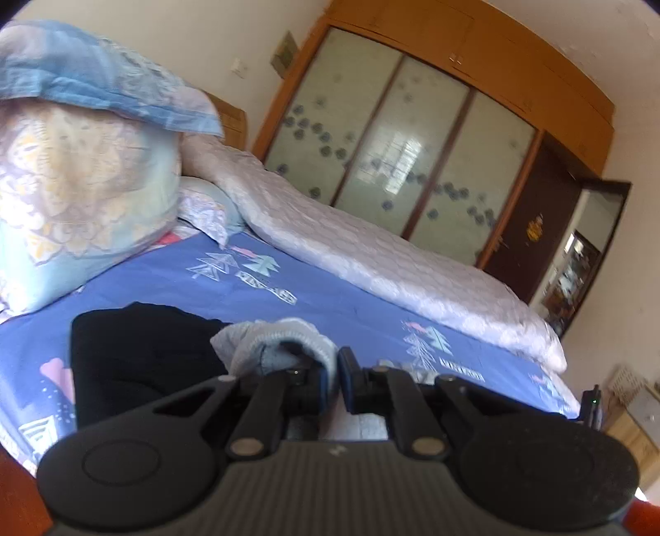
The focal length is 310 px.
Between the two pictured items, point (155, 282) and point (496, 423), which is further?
point (155, 282)

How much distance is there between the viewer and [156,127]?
53.3cm

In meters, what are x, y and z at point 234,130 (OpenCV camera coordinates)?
(-0.586, -0.878, 1.508)

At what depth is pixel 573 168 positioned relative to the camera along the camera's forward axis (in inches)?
85.88

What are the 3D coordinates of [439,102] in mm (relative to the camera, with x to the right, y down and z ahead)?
(789, -1427, 2003)

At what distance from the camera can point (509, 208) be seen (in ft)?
7.166

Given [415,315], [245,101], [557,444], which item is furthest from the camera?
[245,101]

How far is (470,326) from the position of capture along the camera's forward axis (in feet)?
3.504

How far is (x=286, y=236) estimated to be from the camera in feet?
3.427

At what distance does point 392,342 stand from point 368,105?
1988 millimetres

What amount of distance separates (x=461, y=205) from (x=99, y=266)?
2.365 meters

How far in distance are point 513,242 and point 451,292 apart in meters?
1.678

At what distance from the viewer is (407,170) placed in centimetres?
220.9

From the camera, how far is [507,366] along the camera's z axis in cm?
97.5

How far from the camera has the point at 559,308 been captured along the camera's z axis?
2.964m

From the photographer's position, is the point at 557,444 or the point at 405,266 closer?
the point at 557,444

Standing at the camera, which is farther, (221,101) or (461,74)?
(461,74)

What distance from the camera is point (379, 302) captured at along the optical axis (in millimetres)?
1021

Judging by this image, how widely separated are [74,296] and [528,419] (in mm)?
582

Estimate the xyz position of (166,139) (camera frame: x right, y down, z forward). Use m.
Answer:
(-0.411, -0.350, 0.591)

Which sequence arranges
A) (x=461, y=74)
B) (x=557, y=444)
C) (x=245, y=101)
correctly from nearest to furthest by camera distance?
(x=557, y=444) < (x=245, y=101) < (x=461, y=74)

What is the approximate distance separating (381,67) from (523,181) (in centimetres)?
147.1

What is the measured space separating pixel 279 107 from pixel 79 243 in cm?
213.3
